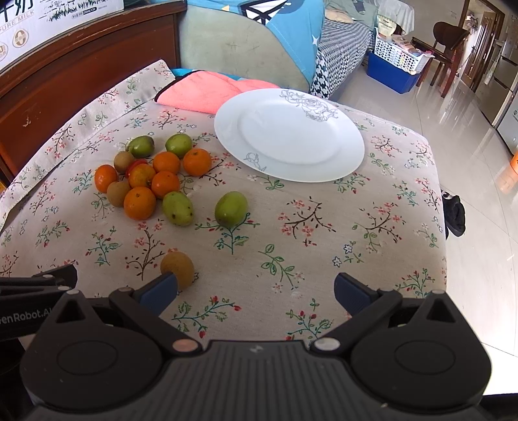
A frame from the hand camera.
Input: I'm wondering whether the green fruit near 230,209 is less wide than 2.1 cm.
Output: No.
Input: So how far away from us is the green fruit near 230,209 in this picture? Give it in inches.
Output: 8.4 in.
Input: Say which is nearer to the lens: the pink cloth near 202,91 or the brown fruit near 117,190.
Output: The brown fruit.
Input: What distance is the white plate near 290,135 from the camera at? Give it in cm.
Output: 31.2 cm.
